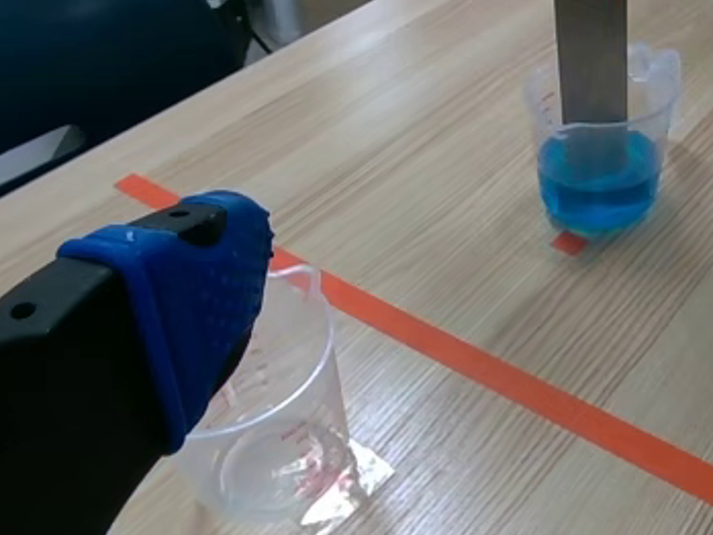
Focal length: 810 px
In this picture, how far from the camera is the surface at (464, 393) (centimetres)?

Depth: 41.9 centimetres.

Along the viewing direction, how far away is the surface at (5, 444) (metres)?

Looks like 0.080 metres.

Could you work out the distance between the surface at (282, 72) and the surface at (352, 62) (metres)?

I get 0.063 metres.

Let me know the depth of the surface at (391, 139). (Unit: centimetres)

Its depth is about 62.3 centimetres.

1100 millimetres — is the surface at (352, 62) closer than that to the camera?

yes

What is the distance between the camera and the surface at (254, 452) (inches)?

Approximately 13.1 inches.

